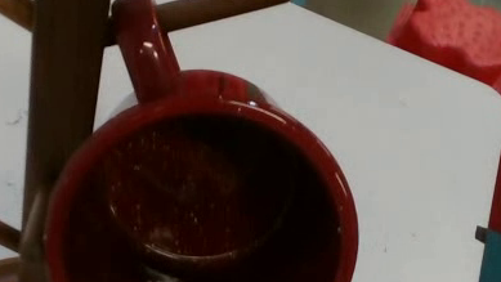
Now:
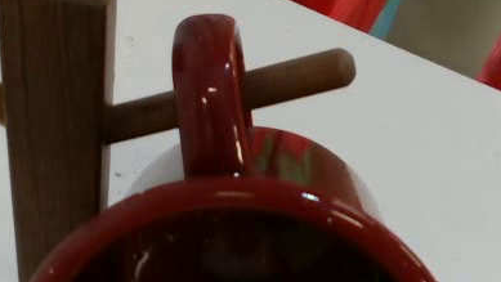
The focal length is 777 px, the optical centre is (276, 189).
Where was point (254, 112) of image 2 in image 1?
[187, 69]
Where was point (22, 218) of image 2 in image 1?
[36, 110]
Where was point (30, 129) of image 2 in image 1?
[52, 31]
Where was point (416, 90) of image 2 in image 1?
[331, 50]
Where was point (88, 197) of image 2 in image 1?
[90, 91]
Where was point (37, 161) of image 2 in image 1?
[55, 59]
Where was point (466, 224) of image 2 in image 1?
[377, 163]
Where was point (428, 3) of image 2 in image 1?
out of view
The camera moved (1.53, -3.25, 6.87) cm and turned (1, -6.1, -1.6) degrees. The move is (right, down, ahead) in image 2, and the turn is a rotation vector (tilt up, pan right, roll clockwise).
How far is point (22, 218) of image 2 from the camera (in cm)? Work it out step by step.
Same point in image 1: (36, 110)
Lens distortion: small
Without the rotation = (36, 110) rotated by (-1, 6.1, 1.6) degrees = (126, 120)
Disparity in x = 126 − 22 = 104 px
Pixels from centre = 126 − 276 = -150 px
Depth = (focal length × move right − pixels from centre × move ahead) ÷ disparity = (777 × 1.53 − (-150) × 6.87) ÷ 104 = (1188.81 − (-1030.5)) ÷ 104 = 2219.31 ÷ 104 = 21.3 cm
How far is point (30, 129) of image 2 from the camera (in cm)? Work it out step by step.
Same point in image 1: (52, 31)
Lens distortion: small
Without the rotation = (52, 31) rotated by (-1, 6.1, 1.6) degrees = (144, 44)
Disparity in x = 144 − 30 = 114 px
Pixels from centre = 144 − 276 = -132 px
Depth = (focal length × move right − pixels from centre × move ahead) ÷ disparity = (777 × 1.53 − (-132) × 6.87) ÷ 114 = (1188.81 − (-906.84)) ÷ 114 = 2095.65 ÷ 114 = 18.4 cm
